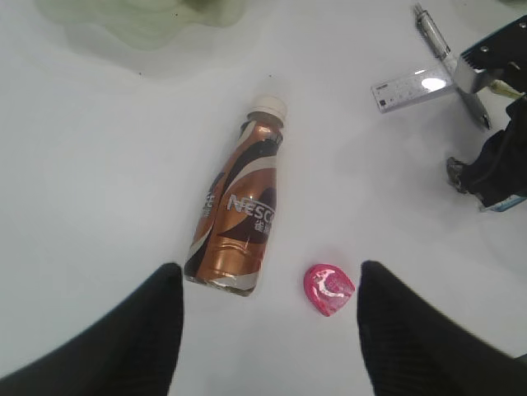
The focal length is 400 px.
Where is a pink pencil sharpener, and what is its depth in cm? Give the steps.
Location: (329, 289)
Endpoints: (308, 269), (344, 305)
Span in pixels = sqrt((344 - 308)**2 + (305 - 269)**2) = 51 px
Real span ~ 4.2 cm
Distance = focal length * real span / span in pixels = 400 * 4.2 / 51 = 32.9 cm
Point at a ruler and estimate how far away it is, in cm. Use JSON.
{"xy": [412, 85], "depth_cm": 40.6}
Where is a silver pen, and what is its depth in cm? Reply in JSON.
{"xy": [433, 34], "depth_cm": 41.3}
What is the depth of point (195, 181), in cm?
35.6
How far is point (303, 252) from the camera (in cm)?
36.3
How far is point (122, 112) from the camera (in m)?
0.356
